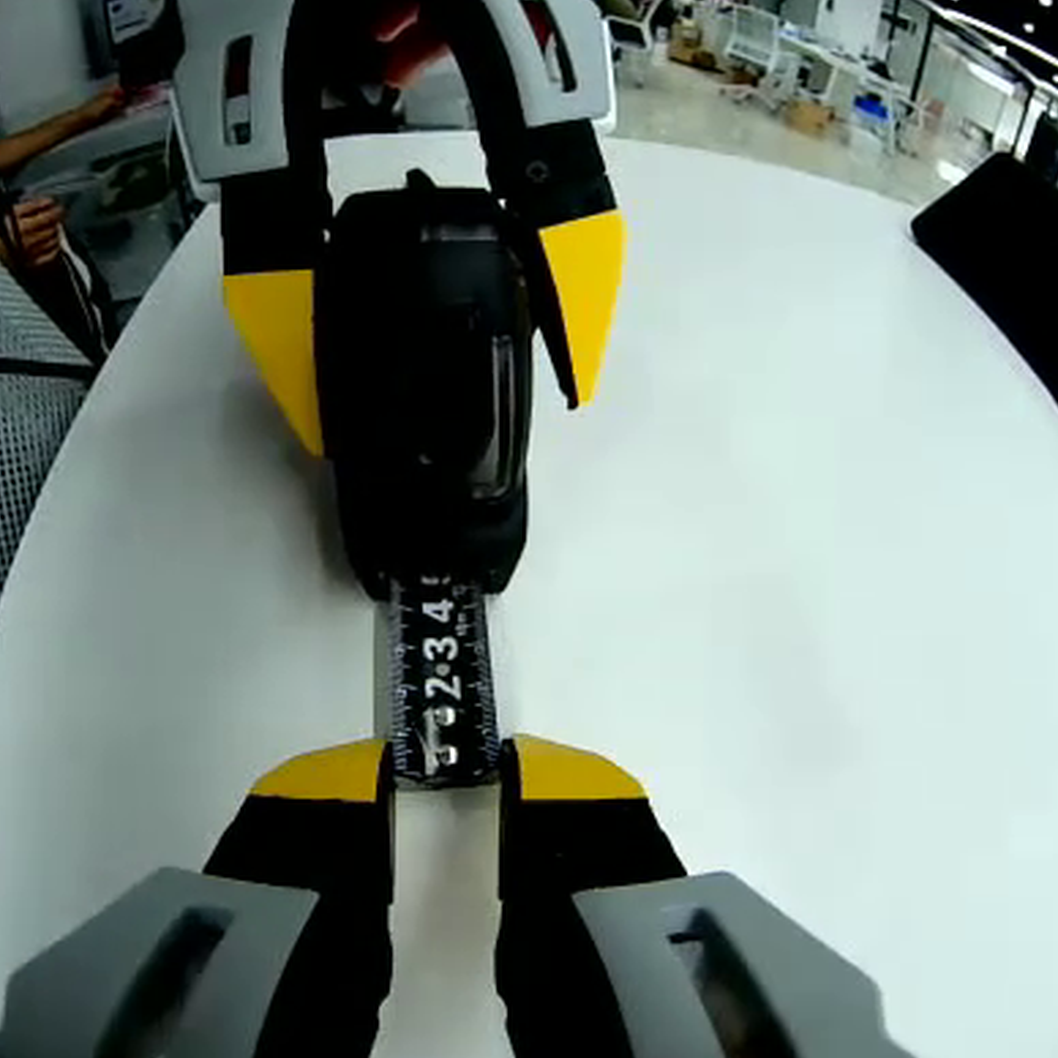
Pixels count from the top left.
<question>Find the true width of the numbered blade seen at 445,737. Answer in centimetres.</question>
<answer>Close to 2.3 cm.</answer>
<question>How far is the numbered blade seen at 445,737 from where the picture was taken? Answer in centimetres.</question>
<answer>It's 11.8 cm away.</answer>
